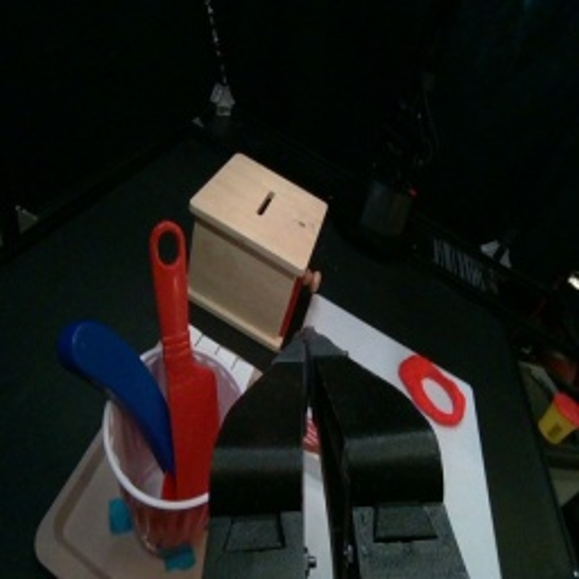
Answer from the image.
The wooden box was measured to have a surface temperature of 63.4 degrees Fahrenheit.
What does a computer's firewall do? A firewall monitors network traffic and blocks connections that its rules don't allow.
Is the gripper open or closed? The gripper looks closed, or very nearly so.
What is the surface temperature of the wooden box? The wooden box's surface temperature is 63.4 degrees Fahrenheit.
Which one is farther, camera-wise: the blue utensil @ [114, 381] or pixel [353, 277]? pixel [353, 277]
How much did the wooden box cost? Can't tell from the photo.
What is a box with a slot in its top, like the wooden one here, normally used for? Dropping coins or tokens into.
